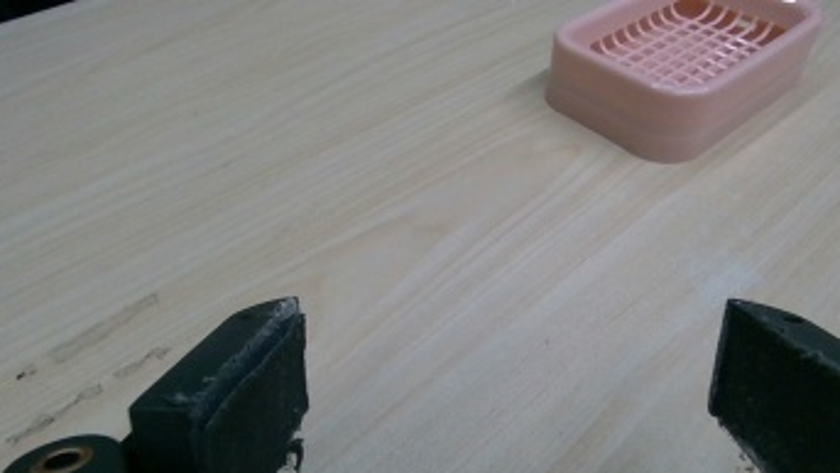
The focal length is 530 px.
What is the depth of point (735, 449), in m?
0.16
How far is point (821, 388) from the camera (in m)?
0.07
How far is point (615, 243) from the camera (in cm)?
21.4
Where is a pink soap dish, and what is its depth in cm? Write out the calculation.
Position in the image: (669, 67)
Edges: (549, 80), (797, 80)
Size in the image = 797 − 549 = 248 px
True size ≈ 12.8 cm
Depth = focal length × true size ÷ size in the image = 530 × 12.8 ÷ 248 = 27.4 cm
